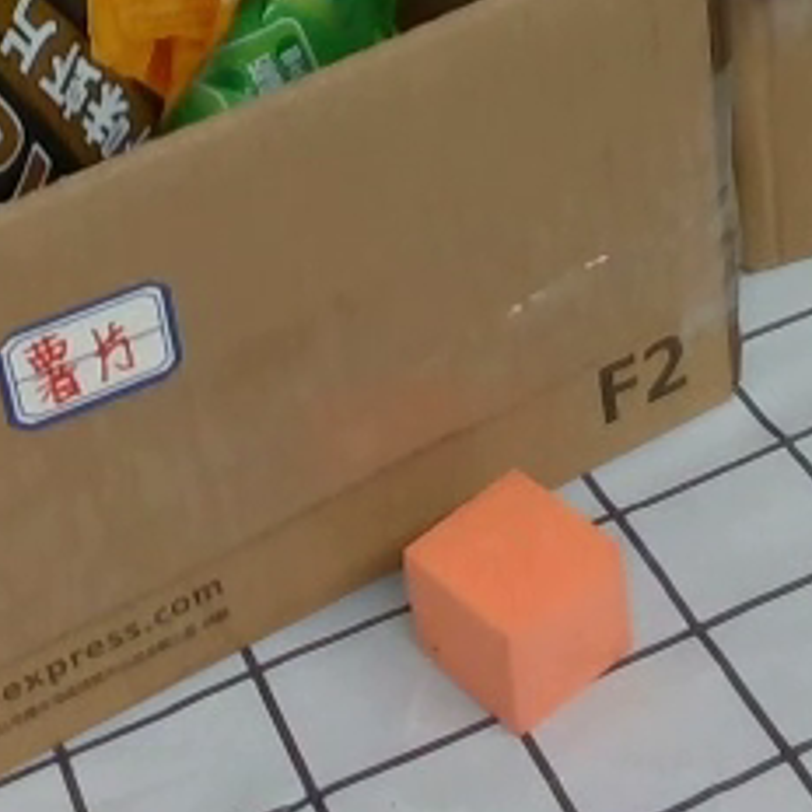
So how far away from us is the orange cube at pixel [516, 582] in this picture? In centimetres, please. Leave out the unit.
47.1
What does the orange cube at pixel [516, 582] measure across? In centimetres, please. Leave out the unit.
4.9
